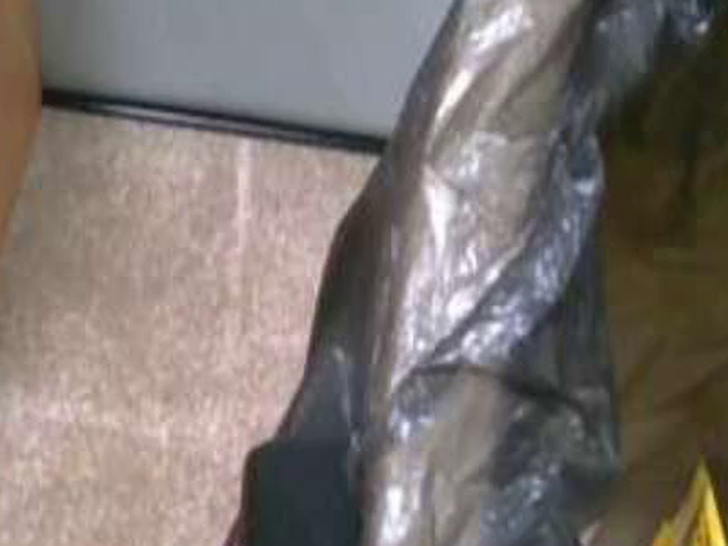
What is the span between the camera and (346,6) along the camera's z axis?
740mm

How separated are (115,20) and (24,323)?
8.44 inches

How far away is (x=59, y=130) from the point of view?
76.3 centimetres

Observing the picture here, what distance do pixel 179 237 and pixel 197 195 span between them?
0.043 m

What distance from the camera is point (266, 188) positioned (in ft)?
2.532

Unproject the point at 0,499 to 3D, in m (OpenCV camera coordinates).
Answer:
(-0.231, 0.108, 0.553)

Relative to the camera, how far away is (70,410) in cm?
60.2

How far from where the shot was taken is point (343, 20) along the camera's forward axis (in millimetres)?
746

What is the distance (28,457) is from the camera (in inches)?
22.62

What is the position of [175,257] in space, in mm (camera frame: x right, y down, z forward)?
(-147, -9, 702)

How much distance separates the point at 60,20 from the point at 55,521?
336 millimetres

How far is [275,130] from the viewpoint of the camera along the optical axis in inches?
31.77

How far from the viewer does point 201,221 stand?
0.732 metres

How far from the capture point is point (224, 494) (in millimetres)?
584

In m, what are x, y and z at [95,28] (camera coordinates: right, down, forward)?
(-0.222, -0.151, 0.748)
